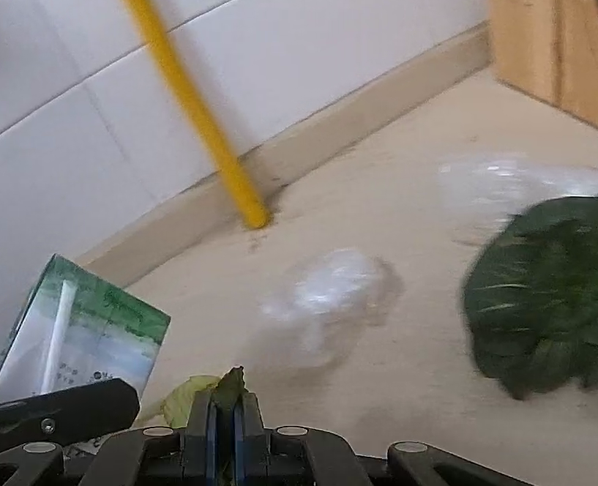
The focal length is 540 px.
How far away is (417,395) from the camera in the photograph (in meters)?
0.28

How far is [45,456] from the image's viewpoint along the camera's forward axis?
0.264ft

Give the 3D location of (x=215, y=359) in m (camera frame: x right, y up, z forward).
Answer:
(-0.054, -0.077, 0.351)

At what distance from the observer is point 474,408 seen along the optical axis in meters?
0.26

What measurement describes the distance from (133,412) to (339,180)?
320 millimetres

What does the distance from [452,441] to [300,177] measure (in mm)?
298

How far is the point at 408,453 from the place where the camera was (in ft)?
0.29

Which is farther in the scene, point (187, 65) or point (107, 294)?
point (187, 65)

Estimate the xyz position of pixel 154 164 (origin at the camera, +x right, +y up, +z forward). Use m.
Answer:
(-0.119, 0.067, 0.442)

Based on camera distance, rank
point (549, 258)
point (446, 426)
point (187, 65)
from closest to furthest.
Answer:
point (549, 258)
point (446, 426)
point (187, 65)

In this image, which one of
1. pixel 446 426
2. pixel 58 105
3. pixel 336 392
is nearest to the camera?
pixel 446 426

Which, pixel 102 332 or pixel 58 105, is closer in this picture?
pixel 102 332

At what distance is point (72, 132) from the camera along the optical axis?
15.68 inches

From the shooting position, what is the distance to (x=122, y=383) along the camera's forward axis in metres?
0.19

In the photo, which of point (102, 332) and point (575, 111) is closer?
point (102, 332)

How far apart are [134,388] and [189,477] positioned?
11.2 cm

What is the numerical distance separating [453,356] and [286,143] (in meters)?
0.26

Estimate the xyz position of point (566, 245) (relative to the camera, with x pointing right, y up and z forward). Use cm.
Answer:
(12.5, 0.1, 23.4)

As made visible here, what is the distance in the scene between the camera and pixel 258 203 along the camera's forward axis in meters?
0.45

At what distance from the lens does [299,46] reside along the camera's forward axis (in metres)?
0.46

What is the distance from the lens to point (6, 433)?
137 millimetres

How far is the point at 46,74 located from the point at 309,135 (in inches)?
9.12

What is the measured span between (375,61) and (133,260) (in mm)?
292
